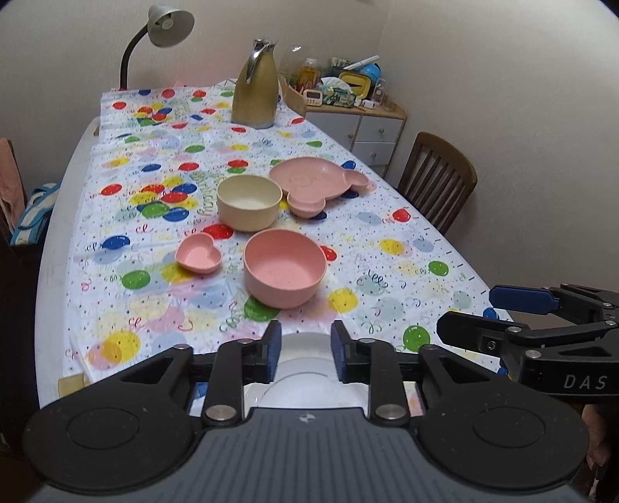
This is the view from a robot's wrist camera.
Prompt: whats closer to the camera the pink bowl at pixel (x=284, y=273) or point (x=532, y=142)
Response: Pretty sure it's the pink bowl at pixel (x=284, y=273).

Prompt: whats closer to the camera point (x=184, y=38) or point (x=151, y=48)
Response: Pretty sure it's point (x=184, y=38).

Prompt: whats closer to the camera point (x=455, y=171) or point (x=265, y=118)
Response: Pretty sure it's point (x=265, y=118).

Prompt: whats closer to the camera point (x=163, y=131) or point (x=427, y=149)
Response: Pretty sure it's point (x=163, y=131).

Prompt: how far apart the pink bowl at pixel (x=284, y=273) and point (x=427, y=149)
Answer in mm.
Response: Around 1117 millimeters.

